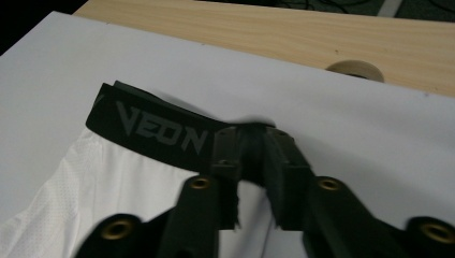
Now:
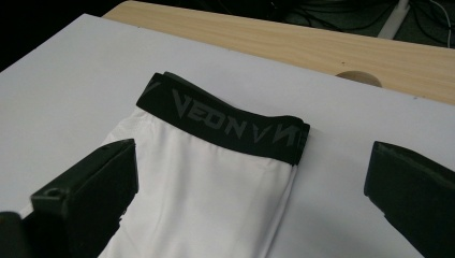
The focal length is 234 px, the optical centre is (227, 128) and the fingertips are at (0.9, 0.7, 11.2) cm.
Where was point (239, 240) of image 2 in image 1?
out of view
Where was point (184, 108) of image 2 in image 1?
[131, 123]
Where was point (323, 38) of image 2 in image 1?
[313, 21]
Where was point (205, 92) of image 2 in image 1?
[159, 100]
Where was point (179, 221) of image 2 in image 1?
out of view
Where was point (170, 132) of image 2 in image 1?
[119, 154]
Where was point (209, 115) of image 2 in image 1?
[162, 128]
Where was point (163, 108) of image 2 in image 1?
[108, 125]
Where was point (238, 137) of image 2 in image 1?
[197, 152]
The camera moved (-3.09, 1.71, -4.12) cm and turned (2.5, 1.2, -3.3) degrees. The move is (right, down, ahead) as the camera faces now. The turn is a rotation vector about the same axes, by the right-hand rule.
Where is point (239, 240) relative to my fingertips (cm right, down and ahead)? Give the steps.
Match in image 1: out of view, so can't triangulate
Depth ≈ 16.0 cm
Right of the camera = (x - centre x) * depth / focal length = (239 - 227) * 16.0 / 234 = 0.8 cm
Down from the camera = (y - centre y) * depth / focal length = (240 - 128) * 16.0 / 234 = 7.7 cm
Offset = (right, down, depth) - fingertips = (0.8, 7.7, 16.0) - (0.9, 0.7, 11.2) = (-0.1, 7.0, 4.8) cm
Would closing now pinch that exact spot? no
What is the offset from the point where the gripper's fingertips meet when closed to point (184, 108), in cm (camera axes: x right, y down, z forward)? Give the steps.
Match in image 1: (131, 123)
Lens distortion: small
Without the rotation = (131, 123) rotated by (-2.5, -1.2, 3.3) degrees = (125, 128)
Shift in x = 125 - 184 = -59 px
Pixels from centre = 125 - 227 = -102 px
Depth = (focal length * move right - pixels from centre * move ahead) / shift = (234 * (-3.09) - (-102) * (-4.12)) / (-59) = (-723.06 - 420.24) / (-59) = -1143.3 / (-59) = 19.4 cm
Right of the camera = (x - centre x) * depth / focal length = (184 - 227) * 19.4 / 234 = -3.6 cm
Down from the camera = (y - centre y) * depth / focal length = (108 - 128) * 19.4 / 234 = -1.7 cm
Offset = (right, down, depth) - fingertips = (-3.6, -1.7, 19.4) - (0.9, 0.7, 11.2) = (-4.5, -2.4, 8.2) cm
Would closing now pinch that exact spot? no
